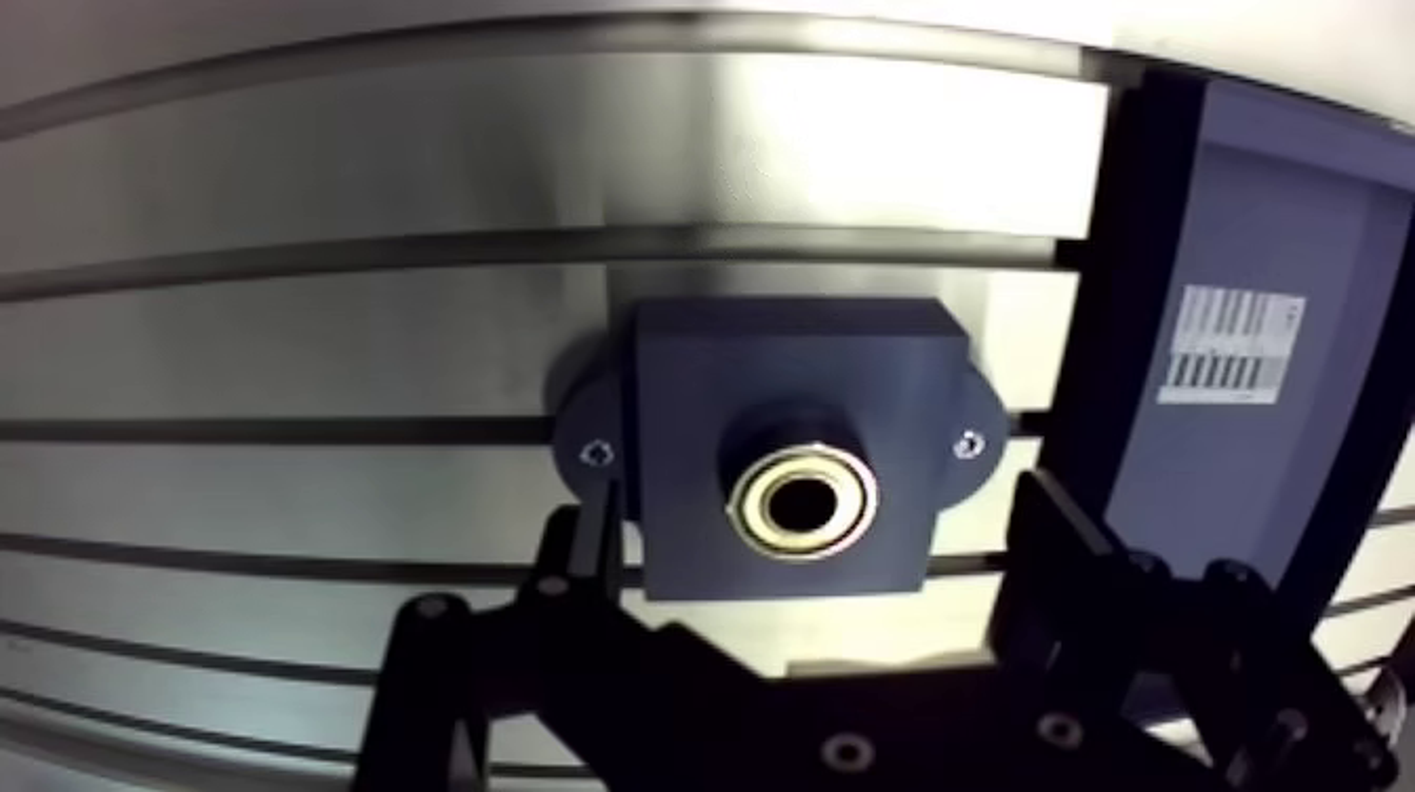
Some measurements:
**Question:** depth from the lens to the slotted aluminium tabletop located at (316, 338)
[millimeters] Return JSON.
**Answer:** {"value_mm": 196}

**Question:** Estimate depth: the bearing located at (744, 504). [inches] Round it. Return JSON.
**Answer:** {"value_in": 7}

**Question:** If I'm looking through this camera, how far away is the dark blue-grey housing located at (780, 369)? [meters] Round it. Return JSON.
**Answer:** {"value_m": 0.18}

